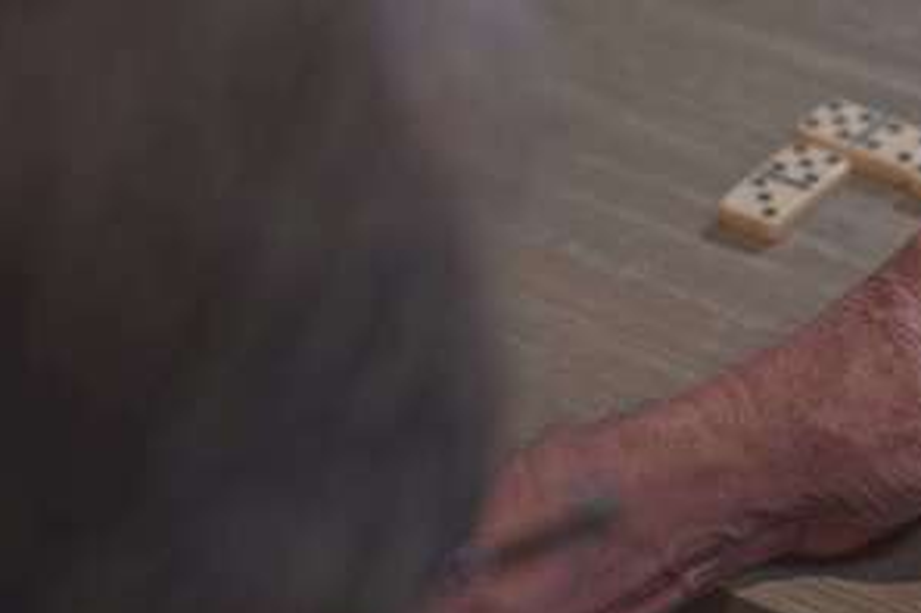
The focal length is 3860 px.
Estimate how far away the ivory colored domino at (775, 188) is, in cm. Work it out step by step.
Edge pixels: (730, 237), (825, 148)
Real span: about 4.3 cm
Apparent span = sqrt((825 - 730)^2 + (237 - 148)^2) = 130 px
Distance from the camera = focal length * real span / apparent span = 3860 * 4.3 / 130 = 127.7 cm
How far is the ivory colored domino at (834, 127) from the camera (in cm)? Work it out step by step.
Edge pixels: (797, 129), (883, 116)
Real span: about 3.0 cm
Apparent span = sqrt((883 - 797)^2 + (129 - 116)^2) = 87 px
Distance from the camera = focal length * real span / apparent span = 3860 * 3.0 / 87 = 133.1 cm
